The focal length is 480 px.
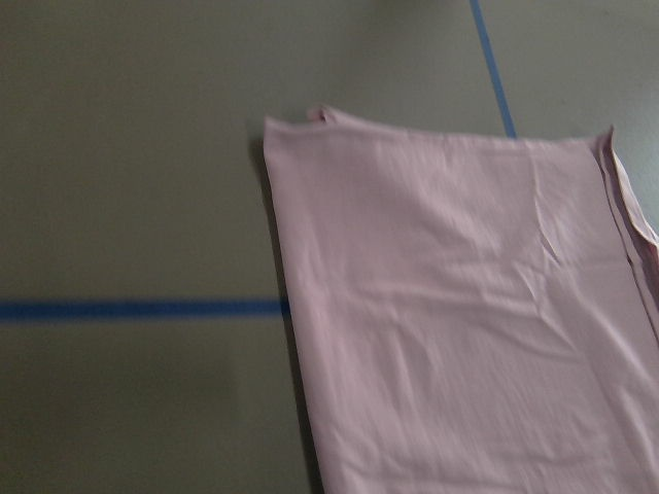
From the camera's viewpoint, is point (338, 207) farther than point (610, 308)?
No

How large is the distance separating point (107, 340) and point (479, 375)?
0.672 ft

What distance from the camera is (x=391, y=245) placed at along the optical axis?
0.972ft

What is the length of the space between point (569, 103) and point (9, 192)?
1.388ft

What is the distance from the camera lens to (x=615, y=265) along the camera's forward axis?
1.202ft

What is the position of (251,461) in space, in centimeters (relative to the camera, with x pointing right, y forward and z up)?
(-3.7, 22.4, -9.9)

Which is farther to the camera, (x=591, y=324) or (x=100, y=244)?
(x=591, y=324)

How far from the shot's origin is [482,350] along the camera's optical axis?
292 mm

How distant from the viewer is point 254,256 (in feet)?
0.854

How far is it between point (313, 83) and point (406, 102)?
71 mm

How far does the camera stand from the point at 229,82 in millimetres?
294

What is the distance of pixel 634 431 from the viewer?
0.315 metres

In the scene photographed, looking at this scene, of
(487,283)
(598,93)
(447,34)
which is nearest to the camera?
(487,283)

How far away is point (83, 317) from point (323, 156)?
0.163 m

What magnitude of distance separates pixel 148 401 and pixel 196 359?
0.090 feet

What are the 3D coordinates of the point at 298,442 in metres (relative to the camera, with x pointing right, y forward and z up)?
(-0.016, 0.234, -0.094)

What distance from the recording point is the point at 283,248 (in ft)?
0.880

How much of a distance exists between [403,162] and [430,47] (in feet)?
0.383

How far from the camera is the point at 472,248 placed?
0.319 m

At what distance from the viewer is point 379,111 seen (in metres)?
0.332

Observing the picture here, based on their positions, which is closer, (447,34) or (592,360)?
(592,360)

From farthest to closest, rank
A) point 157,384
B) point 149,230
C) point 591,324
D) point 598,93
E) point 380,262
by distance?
1. point 598,93
2. point 591,324
3. point 380,262
4. point 149,230
5. point 157,384

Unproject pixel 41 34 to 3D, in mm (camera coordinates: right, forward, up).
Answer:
(-158, 261, 118)
